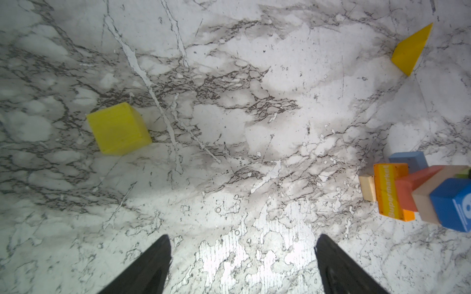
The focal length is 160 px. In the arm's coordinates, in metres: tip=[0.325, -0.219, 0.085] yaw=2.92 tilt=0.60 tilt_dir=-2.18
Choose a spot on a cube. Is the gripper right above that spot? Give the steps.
Cube: pixel (414, 158)
Going straight down, the gripper lands at: (221, 209)
Gap right in the image ≈ 0.209 m
Gap up in the image ≈ 0.049 m
Image right, in the arm's axes = (cos(yaw), sin(yaw)) = (cos(2.92), sin(2.92)) = (-0.976, 0.220)
Image up, in the arm's axes = (-sin(yaw), cos(yaw)) = (-0.220, -0.976)
Move = gap right · image right + gap up · image up = 0.209 · (-0.976, 0.220) + 0.049 · (-0.220, -0.976) = (-0.215, -0.002) m
Goal = tip + move = (0.325, -0.219) + (-0.215, -0.002) = (0.110, -0.221) m
Length of the move = √((-0.215)² + (-0.002)²) = 0.215 m
Lined up (within 0.02 m)? 0.215 ≥ 0.02, so no
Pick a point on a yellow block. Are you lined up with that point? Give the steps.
Yellow block: pixel (116, 123)
Going straight down, the gripper lands at: (221, 209)
Gap right in the image ≈ -0.087 m
Gap up in the image ≈ 0.075 m
Image right, in the arm's axes = (cos(yaw), sin(yaw)) = (cos(2.92), sin(2.92)) = (-0.976, 0.220)
Image up, in the arm's axes = (-sin(yaw), cos(yaw)) = (-0.220, -0.976)
Move = gap right · image right + gap up · image up = -0.087 · (-0.976, 0.220) + 0.075 · (-0.220, -0.976) = (0.068, -0.092) m
Goal = tip + move = (0.325, -0.219) + (0.068, -0.092) = (0.393, -0.311) m
Length of the move = √(0.068² + (-0.092)²) = 0.114 m
Lined up (within 0.02 m)? 0.114 ≥ 0.02, so no
